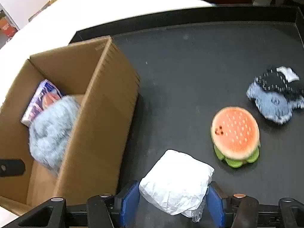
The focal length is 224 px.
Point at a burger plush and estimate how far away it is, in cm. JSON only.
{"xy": [236, 138], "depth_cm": 20.8}
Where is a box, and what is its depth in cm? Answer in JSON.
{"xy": [96, 114], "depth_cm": 19.5}
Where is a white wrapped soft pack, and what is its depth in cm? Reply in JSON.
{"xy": [176, 186], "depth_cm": 12.1}
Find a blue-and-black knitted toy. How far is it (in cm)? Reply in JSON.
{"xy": [278, 96], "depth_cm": 22.8}
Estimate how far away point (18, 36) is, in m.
0.558
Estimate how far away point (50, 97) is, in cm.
27.7
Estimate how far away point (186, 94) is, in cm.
28.0
